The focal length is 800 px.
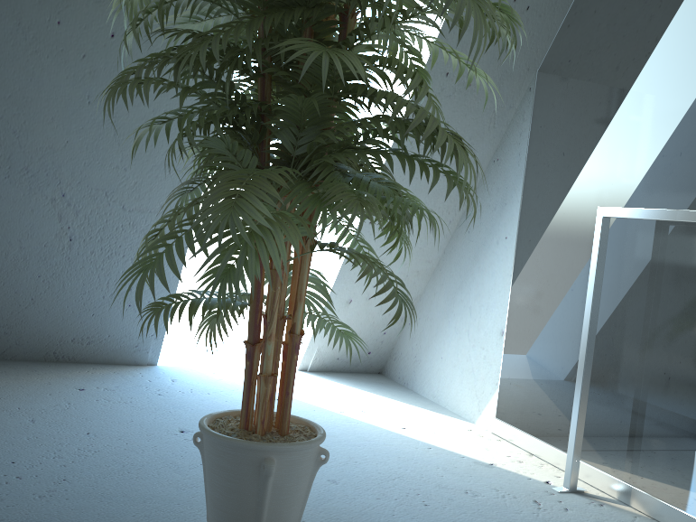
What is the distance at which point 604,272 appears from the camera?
2.55 metres

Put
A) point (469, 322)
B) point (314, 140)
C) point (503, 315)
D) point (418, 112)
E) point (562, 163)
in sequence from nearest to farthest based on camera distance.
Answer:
point (418, 112)
point (314, 140)
point (562, 163)
point (503, 315)
point (469, 322)

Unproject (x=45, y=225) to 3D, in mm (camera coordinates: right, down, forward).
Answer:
(-1109, -131, 2910)

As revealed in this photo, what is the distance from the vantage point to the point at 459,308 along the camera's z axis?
334 centimetres

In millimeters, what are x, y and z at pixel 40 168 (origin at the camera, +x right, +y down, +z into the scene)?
(-1067, -321, 2748)

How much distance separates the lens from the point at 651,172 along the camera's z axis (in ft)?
7.86

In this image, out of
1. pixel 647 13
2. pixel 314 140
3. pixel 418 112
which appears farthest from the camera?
pixel 647 13

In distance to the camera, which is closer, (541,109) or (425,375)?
(541,109)

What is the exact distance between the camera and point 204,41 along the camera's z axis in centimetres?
152

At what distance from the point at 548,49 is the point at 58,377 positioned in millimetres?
2243

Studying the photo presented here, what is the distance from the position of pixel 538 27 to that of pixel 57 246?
76.3 inches

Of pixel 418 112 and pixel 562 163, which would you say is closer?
pixel 418 112

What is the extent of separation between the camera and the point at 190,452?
2384 millimetres

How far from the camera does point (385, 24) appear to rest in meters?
1.54

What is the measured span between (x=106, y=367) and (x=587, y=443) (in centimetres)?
198

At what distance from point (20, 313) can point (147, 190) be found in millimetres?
781

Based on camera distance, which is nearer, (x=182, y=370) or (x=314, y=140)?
(x=314, y=140)

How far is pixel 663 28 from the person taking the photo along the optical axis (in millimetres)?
2394

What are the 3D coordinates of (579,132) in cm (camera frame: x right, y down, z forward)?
(78, -44, 272)

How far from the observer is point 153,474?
7.06 feet

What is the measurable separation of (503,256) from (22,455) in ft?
5.97

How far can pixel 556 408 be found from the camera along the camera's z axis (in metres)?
2.71

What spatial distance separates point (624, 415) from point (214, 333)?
1.26 m
